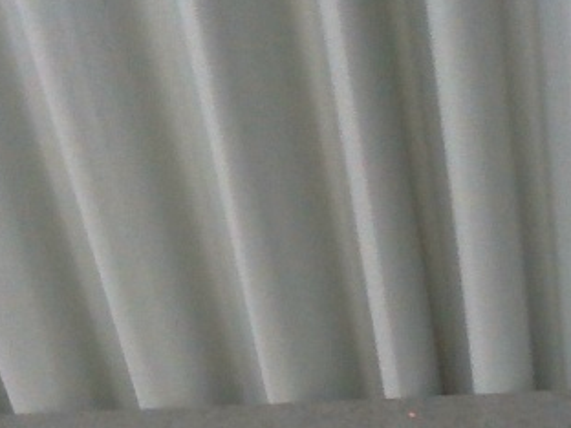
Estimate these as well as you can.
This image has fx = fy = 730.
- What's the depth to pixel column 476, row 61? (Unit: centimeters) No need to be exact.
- Approximately 57 centimeters.
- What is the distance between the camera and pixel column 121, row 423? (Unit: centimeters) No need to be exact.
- Approximately 72 centimeters.
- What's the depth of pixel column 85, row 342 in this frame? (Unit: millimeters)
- Approximately 781 millimeters.
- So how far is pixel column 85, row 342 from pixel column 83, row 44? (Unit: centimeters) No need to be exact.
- Approximately 32 centimeters.
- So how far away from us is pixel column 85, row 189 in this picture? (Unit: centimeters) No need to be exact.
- Approximately 68 centimeters.
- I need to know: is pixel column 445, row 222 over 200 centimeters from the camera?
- No.
